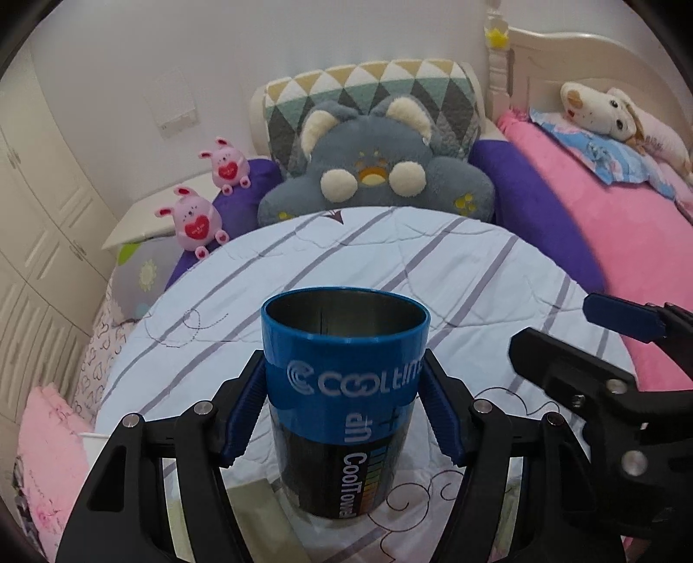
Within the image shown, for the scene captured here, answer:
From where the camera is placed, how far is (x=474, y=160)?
0.634 metres

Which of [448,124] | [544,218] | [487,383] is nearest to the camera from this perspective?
[487,383]

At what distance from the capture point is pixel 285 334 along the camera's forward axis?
0.267ft

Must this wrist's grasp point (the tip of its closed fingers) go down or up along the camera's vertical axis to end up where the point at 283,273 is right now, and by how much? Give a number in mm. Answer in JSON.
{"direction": "up", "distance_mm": 46}

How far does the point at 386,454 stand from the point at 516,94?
3.701 ft

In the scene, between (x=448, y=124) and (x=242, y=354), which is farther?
(x=448, y=124)

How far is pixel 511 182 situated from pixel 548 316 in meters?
0.470

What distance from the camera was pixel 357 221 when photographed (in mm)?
277

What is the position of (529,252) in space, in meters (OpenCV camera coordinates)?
(0.185, -0.032, 0.213)

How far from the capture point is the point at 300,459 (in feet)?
0.293

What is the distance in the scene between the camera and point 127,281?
2.710ft

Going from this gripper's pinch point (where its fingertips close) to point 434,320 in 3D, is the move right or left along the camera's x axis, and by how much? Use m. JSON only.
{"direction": "right", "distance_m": 0.071}

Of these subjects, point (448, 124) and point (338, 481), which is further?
point (448, 124)

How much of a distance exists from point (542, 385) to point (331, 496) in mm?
96

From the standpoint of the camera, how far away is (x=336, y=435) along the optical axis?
0.269 ft

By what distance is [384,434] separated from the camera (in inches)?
3.40

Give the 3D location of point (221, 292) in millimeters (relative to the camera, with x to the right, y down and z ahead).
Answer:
(-123, 7, 256)

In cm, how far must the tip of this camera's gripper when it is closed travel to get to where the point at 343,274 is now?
11.5

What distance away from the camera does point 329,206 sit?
0.686m

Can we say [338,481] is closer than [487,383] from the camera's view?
Yes

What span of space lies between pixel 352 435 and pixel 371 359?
1.19 inches

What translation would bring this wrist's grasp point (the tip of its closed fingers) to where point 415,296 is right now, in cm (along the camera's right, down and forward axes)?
(6.0, -2.5, 7.8)

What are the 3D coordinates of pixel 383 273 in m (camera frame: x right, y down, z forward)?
(0.037, -0.010, 0.230)

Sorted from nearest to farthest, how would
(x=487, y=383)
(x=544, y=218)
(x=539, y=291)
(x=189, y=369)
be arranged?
(x=487, y=383), (x=539, y=291), (x=189, y=369), (x=544, y=218)

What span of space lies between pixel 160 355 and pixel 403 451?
24.1 cm

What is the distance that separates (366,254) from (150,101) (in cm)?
129.5

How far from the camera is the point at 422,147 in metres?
0.611
